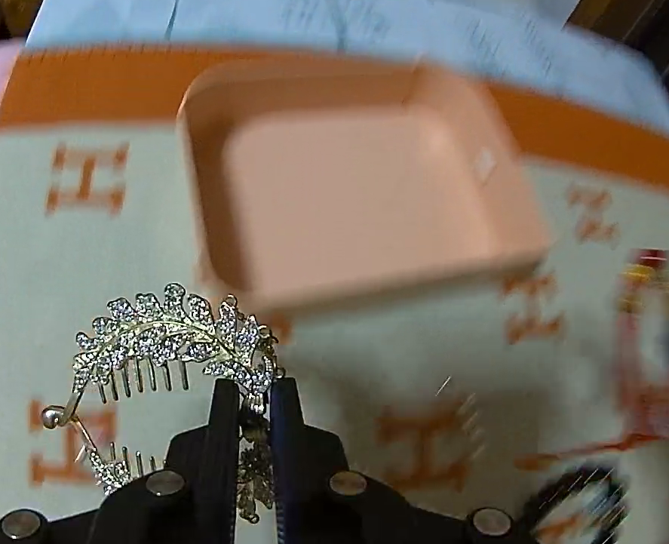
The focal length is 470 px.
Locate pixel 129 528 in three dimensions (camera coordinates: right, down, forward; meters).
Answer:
(-0.032, 0.043, 0.063)

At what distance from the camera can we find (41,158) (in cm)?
23.3

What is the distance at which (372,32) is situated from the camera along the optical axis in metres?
0.33

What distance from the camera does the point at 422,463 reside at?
0.22m

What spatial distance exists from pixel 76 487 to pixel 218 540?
16.2 centimetres

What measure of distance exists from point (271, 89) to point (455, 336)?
0.568 feet

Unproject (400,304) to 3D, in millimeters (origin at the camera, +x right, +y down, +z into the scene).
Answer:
(36, 17, 252)

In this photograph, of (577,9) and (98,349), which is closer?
(98,349)

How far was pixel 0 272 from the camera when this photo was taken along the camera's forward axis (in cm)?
20.4

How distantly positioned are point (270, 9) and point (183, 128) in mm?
182

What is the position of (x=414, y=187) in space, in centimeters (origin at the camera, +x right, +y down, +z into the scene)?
(5.0, -5.1, 28.1)

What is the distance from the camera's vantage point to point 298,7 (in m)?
0.33

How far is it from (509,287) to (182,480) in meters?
0.24

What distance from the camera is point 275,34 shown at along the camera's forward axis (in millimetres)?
310

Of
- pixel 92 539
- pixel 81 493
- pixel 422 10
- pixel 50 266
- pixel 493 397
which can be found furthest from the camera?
pixel 422 10

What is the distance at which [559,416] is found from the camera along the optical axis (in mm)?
253

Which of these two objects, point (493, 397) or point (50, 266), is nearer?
point (50, 266)

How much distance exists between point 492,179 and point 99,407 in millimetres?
249

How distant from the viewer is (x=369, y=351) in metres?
0.24

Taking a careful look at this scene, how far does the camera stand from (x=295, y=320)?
0.23 m

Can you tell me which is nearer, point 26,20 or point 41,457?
point 41,457

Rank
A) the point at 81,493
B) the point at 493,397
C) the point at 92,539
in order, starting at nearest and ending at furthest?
the point at 92,539 < the point at 81,493 < the point at 493,397

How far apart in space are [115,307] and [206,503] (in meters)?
0.07
